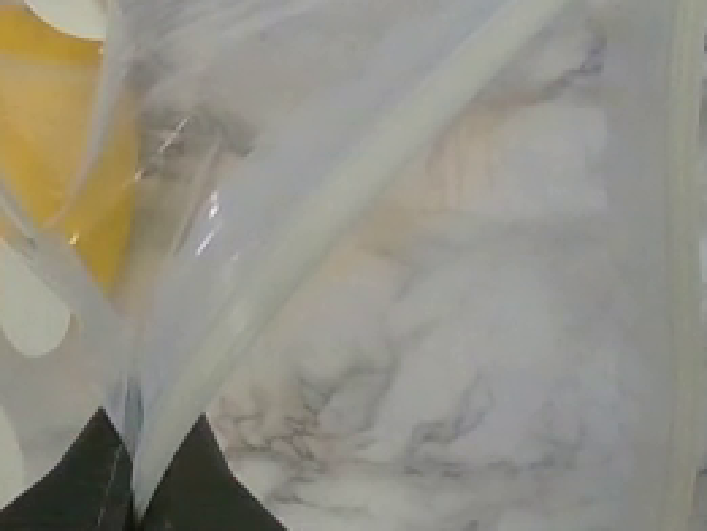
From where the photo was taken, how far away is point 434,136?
316 mm

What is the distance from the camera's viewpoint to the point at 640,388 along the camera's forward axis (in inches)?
12.07

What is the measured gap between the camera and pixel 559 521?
308mm

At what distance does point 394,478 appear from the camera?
12.36 inches

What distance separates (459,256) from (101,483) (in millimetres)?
221

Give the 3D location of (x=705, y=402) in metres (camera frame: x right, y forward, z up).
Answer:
(0.095, 0.304, -0.037)

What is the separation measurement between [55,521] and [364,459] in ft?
0.752

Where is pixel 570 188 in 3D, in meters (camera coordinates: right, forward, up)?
(0.060, 0.310, 0.022)

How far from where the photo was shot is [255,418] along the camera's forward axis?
1.049 ft

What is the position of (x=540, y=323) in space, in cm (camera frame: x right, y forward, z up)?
(5.2, 31.0, -1.6)

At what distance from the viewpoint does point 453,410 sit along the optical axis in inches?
12.31

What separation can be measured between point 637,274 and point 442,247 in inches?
2.11

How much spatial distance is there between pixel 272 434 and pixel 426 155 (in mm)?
94

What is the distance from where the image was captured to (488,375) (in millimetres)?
311

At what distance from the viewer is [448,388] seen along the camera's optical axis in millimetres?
313

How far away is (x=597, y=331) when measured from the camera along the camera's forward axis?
30.8 cm
